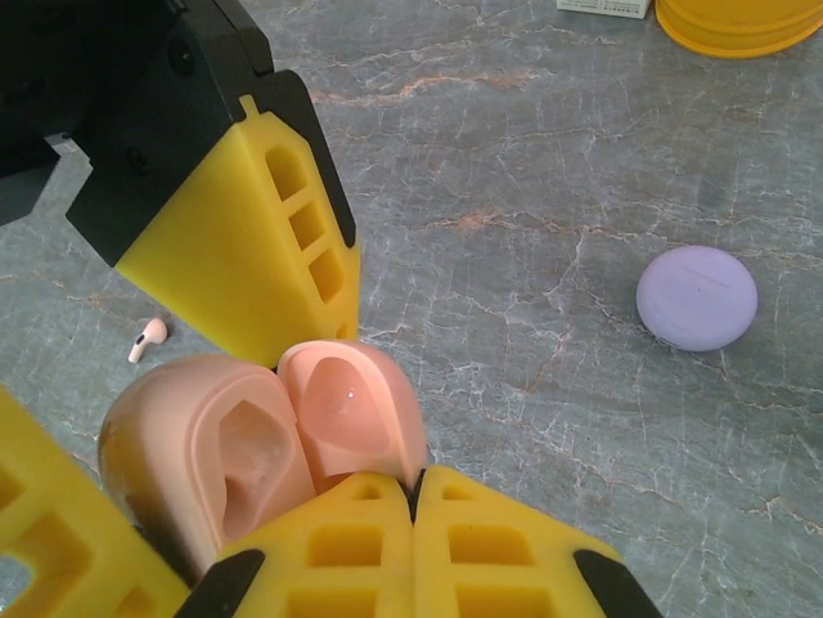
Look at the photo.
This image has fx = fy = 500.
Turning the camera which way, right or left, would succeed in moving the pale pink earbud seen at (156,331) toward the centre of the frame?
left
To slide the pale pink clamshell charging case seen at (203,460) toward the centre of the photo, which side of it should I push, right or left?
left
